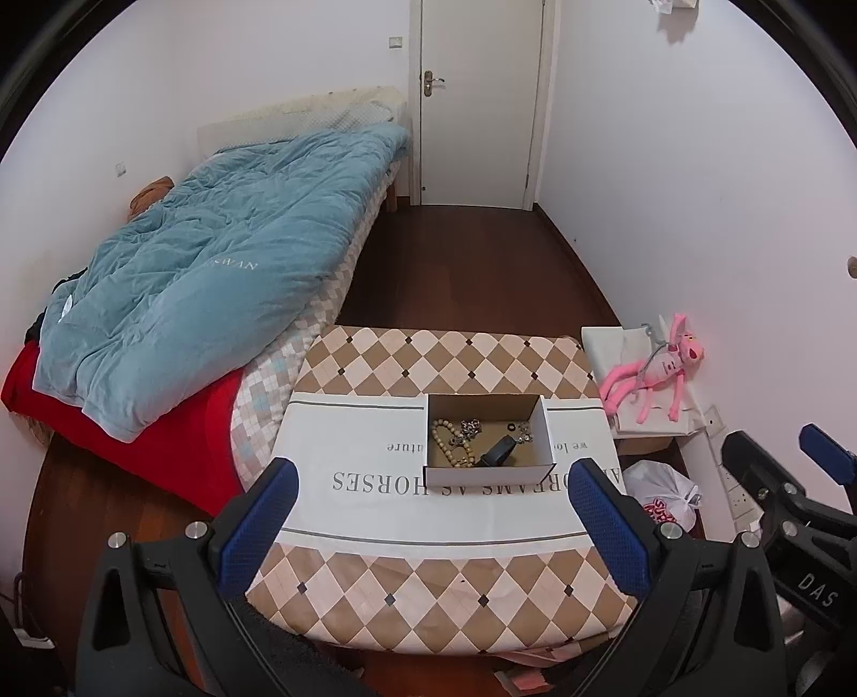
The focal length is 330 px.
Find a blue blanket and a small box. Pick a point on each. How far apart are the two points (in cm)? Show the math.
Blue blanket: pixel (177, 301), depth ~ 44.9 cm
Small box: pixel (492, 410), depth ~ 50.5 cm
Offset in the image plane ~ 57.8 cm
Depth offset = 50.5 - 44.9 = 5.6 cm
Distance = sqrt(offset in the image plane**2 + depth offset**2) = sqrt(57.8**2 + 5.6**2) = 58.1 cm
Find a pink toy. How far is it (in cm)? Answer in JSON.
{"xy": [670, 361], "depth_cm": 81.1}
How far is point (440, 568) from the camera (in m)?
0.371
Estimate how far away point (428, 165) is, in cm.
201.2
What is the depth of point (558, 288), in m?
1.573
